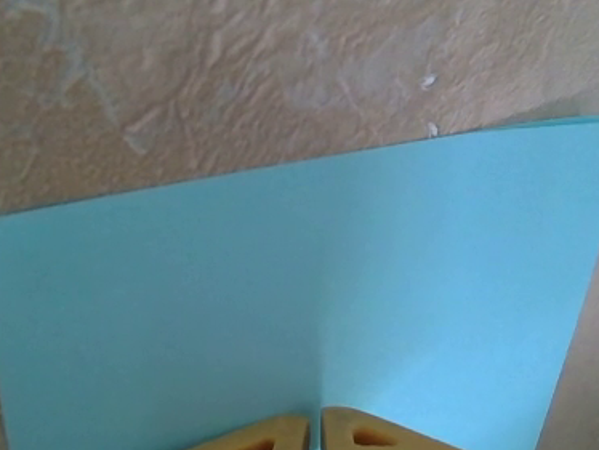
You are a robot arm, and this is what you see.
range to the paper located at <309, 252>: 7.8 cm
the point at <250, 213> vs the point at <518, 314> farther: the point at <518, 314>
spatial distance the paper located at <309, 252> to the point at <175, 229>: 1.9 cm
